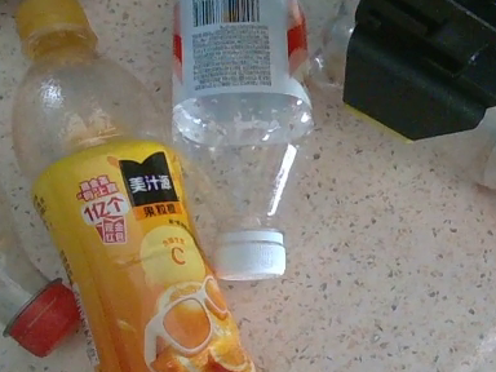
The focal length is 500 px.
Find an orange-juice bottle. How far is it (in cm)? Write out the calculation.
Position in the image: (150, 318)
Opposite edges: (58, 248), (185, 202)
Size in pixels = sqrt((185 - 58)**2 + (248 - 202)**2) = 135 px
Physical size ~ 5.3 cm
Depth = focal length * physical size / size in pixels = 500 * 5.3 / 135 = 19.6 cm
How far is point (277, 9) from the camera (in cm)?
21.3
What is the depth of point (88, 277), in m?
0.191
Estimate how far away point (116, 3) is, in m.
0.264
